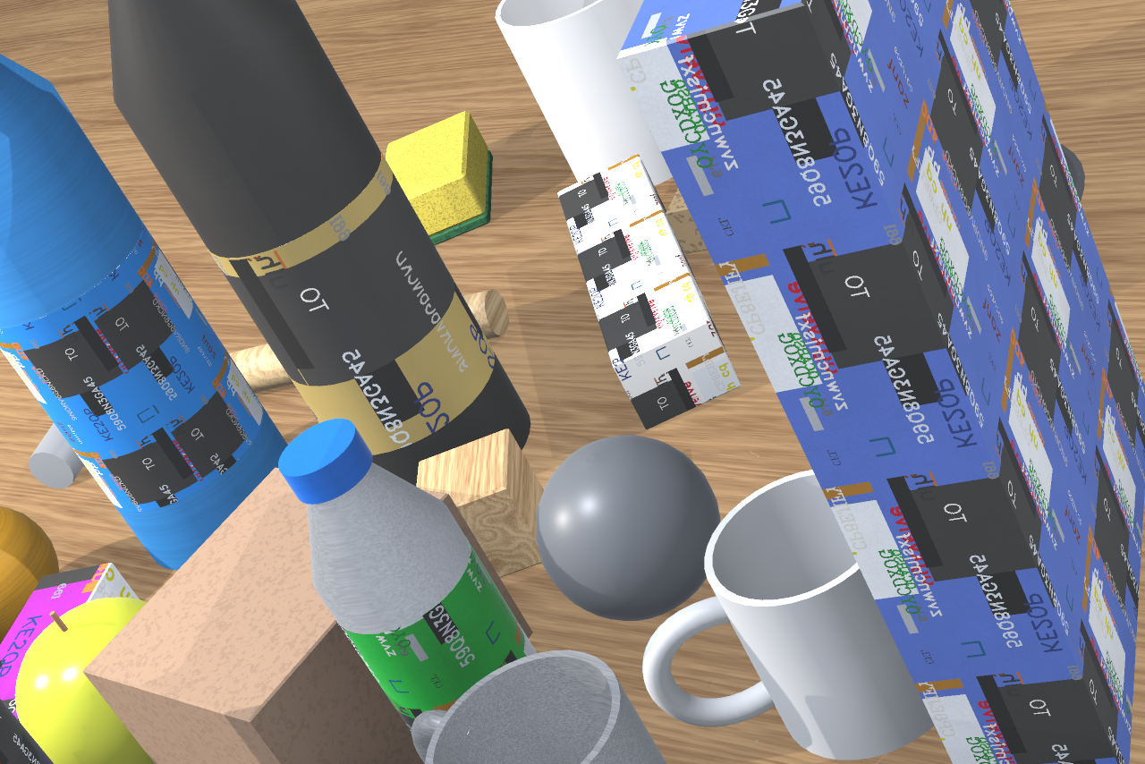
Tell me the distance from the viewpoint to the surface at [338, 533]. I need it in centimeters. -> About 67.8 centimetres
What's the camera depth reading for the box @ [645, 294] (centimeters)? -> About 91.2 centimetres
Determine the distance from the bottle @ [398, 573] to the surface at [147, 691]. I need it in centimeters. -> About 13.7 centimetres
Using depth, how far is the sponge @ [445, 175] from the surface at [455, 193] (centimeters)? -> About 1.2 centimetres
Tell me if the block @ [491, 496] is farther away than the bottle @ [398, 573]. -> Yes
